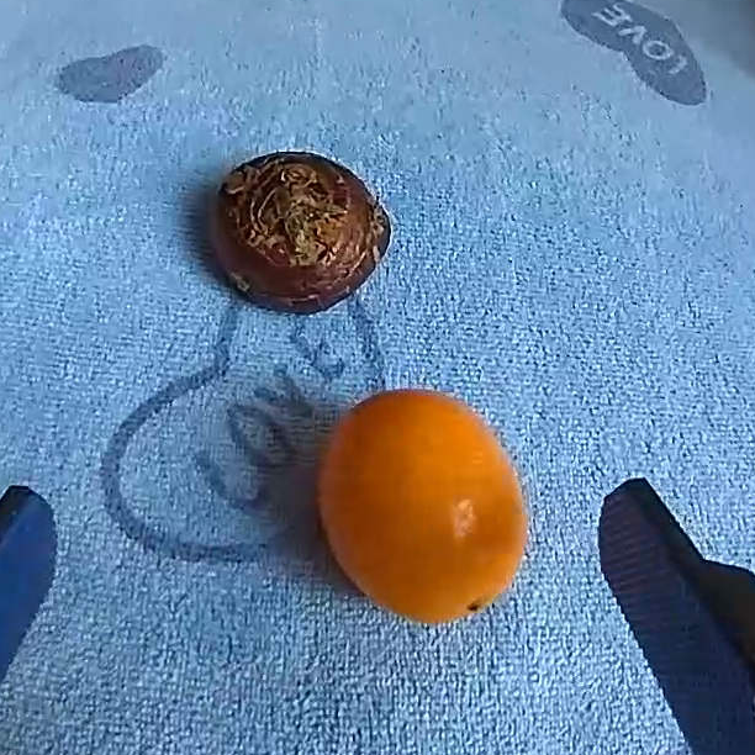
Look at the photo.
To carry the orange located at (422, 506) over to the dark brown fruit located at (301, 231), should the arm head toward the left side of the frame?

Yes

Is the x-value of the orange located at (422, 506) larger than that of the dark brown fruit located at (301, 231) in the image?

Yes

